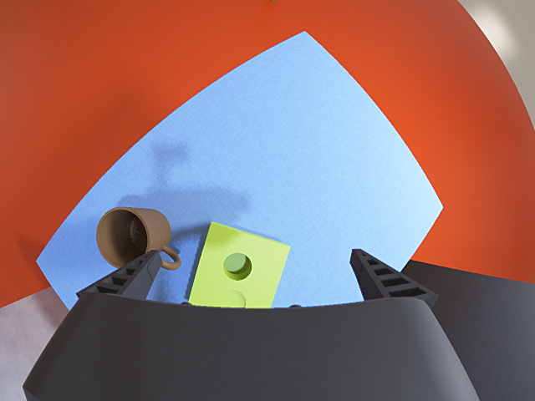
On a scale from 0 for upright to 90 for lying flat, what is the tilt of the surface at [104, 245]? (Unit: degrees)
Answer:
0 degrees
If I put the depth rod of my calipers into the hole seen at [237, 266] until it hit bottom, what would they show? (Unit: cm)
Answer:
3.5 centimetres
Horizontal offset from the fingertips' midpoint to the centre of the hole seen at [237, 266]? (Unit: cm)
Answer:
4.9 centimetres
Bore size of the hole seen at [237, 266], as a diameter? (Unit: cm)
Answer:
4.0 centimetres
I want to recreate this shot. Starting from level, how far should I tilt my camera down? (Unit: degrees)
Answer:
79 degrees
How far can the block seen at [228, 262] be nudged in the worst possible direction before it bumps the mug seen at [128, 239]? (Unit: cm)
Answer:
2.3 centimetres
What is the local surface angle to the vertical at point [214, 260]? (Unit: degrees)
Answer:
90 degrees
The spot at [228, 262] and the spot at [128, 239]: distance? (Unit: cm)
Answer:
16.1 centimetres
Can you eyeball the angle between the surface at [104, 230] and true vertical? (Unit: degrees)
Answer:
0 degrees
